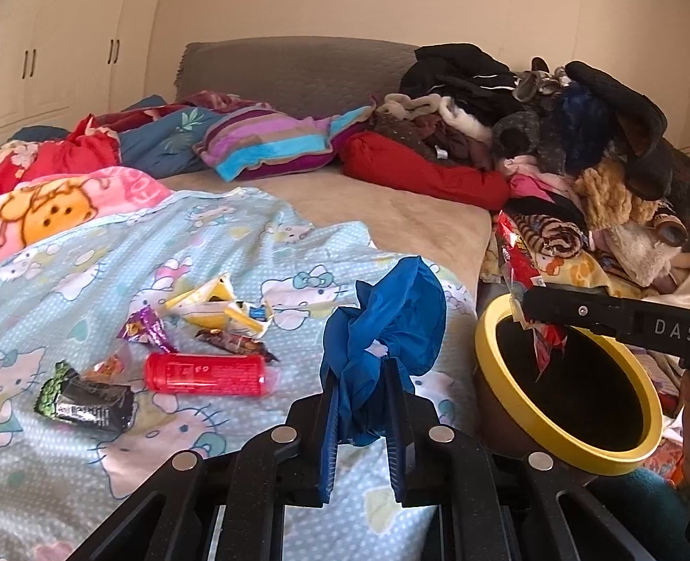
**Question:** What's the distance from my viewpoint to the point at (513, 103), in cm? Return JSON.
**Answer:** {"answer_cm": 82.8}

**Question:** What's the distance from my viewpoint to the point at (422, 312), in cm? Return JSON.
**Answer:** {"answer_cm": 12.9}

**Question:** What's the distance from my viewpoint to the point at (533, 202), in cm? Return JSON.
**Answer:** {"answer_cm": 83.6}

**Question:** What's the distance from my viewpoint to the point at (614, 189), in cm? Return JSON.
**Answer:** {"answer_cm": 63.7}

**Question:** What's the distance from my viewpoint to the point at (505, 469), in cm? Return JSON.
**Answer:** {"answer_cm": 6.2}

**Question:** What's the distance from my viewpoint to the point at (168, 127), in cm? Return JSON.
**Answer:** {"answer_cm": 73.4}

